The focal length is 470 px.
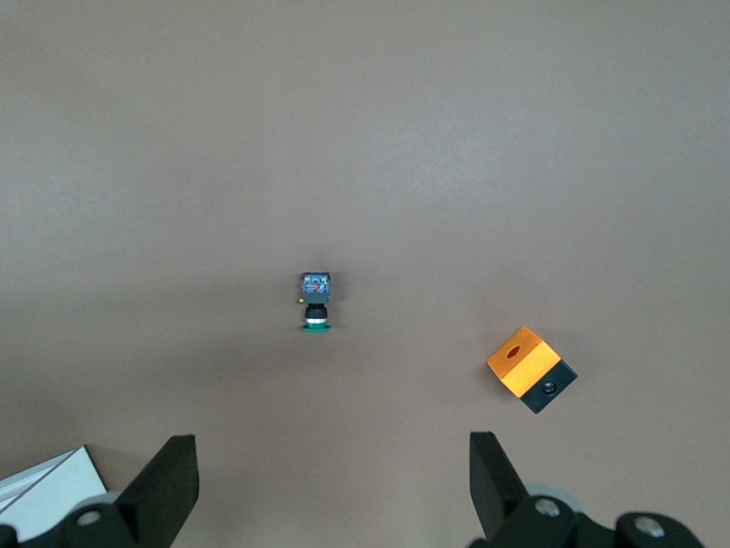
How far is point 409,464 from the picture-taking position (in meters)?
0.67

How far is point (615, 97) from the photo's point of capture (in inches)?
23.09

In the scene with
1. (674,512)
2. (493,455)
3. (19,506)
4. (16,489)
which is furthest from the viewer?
(674,512)

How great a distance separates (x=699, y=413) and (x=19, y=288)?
968 millimetres

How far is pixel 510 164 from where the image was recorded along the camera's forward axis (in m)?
0.60

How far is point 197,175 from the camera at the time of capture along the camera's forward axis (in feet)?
2.00

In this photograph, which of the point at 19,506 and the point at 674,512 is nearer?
the point at 19,506

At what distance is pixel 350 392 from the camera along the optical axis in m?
0.65

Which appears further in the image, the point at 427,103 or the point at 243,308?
the point at 243,308

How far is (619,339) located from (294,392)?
457 mm

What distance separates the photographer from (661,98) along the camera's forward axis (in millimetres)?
585

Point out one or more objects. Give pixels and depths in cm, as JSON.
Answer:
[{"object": "orange cube", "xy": [530, 368], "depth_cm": 56.5}]

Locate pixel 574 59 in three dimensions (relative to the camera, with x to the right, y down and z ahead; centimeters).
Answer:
(26.5, -27.1, 58.0)

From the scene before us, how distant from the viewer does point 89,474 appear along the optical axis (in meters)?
0.65

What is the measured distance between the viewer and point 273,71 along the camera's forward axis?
0.59m

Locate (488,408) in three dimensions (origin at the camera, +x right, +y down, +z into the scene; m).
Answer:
(0.174, 0.190, 0.654)

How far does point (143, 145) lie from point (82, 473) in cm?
46.1

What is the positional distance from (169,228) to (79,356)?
0.751 feet
